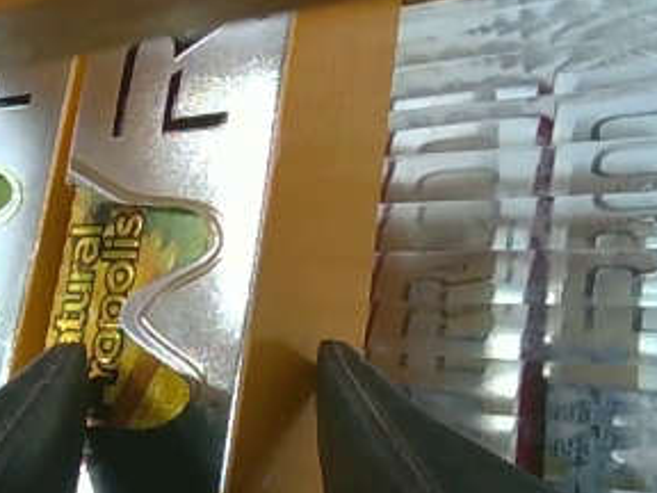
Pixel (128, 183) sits 6 inches from the camera.
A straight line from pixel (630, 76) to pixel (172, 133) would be 6 inches long.
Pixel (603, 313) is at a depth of 10 inches.
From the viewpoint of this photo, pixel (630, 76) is 10 inches away.
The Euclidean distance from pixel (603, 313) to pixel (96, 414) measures 6 inches.
